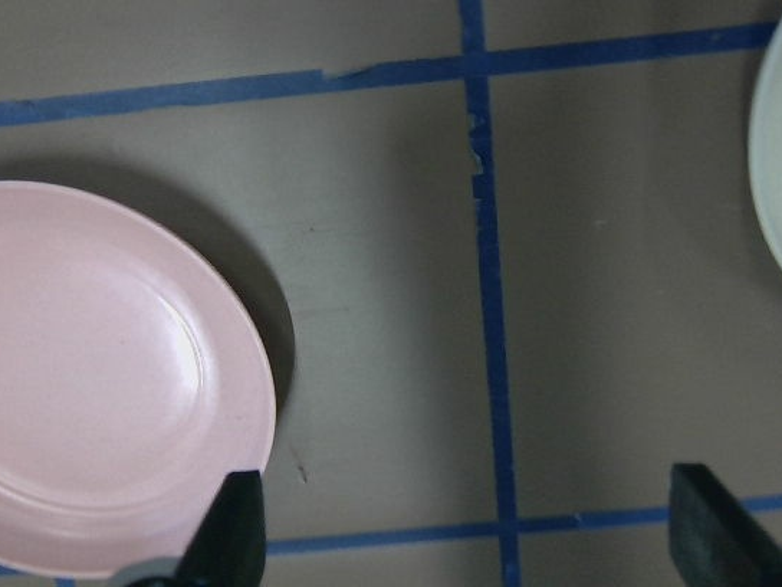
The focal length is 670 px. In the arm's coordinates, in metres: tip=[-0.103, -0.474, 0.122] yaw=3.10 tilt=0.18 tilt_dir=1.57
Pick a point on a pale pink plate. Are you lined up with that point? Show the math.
Pale pink plate: at (111, 381)
Spot straight below the gripper: (435, 271)
Gap right in the picture ≈ -0.158 m
Gap up in the picture ≈ -0.052 m
Picture right, in the arm's axes = (cos(yaw), sin(yaw)) = (cos(3.10), sin(3.10)) = (-0.999, 0.042)
Picture up, in the arm's axes = (-sin(yaw), cos(yaw)) = (-0.042, -0.999)
Move = gap right × picture right + gap up × picture up = -0.158 × (-0.999, 0.042) + (-0.052) × (-0.042, -0.999) = (0.160, 0.045) m
New position = tip + move = (-0.103, -0.474) + (0.160, 0.045) = (0.057, -0.429) m
Length of the move = √(0.160² + 0.045²) = 0.166 m
Lined up (within 0.02 m)? 0.166 ≥ 0.02, so no
